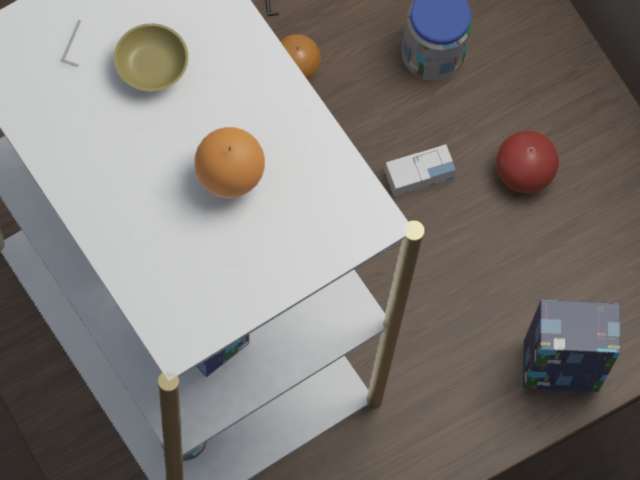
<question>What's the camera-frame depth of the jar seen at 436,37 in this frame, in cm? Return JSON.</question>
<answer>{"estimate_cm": 299}</answer>
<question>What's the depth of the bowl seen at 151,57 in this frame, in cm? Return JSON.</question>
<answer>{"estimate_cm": 241}</answer>
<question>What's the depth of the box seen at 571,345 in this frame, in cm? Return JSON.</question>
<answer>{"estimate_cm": 281}</answer>
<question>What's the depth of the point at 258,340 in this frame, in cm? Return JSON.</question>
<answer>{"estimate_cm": 264}</answer>
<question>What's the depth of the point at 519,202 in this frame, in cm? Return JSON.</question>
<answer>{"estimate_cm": 305}</answer>
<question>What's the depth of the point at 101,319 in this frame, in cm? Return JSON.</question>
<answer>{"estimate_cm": 264}</answer>
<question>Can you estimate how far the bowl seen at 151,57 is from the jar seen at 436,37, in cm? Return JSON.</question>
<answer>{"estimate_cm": 67}</answer>
